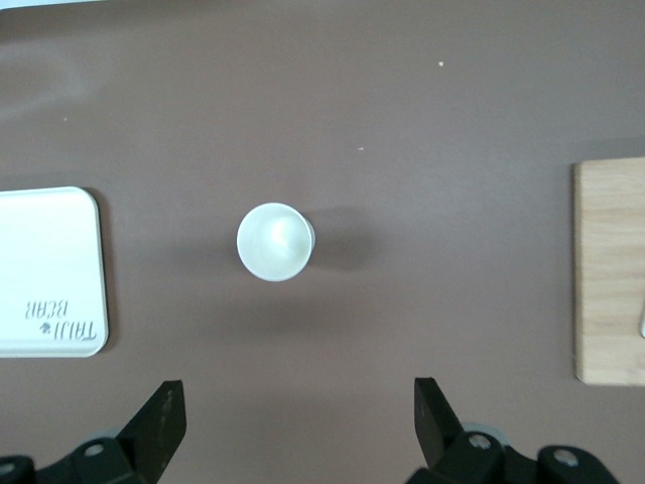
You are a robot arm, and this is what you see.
### Let me know how far beyond the spot at [374, 33] the spot at [46, 281] sits along the viewing direction. Answer in a sentence.
The spot at [46, 281] is 3.1 inches farther back.

### Quick one: depth of the spot at [227, 289]? Tell me briefly.
19.0 inches from the camera.

### How far from the camera would you say the spot at [49, 100] is? Tell me briefly.
19.7 inches, roughly.

### What's the straight distance from the spot at [119, 350] over to the spot at [361, 182]? Tell me briefly.
About 15.0 inches.

### What's farther from the viewpoint: the spot at [435, 85] or the spot at [119, 350]? Answer in a sentence.
The spot at [119, 350] is further.

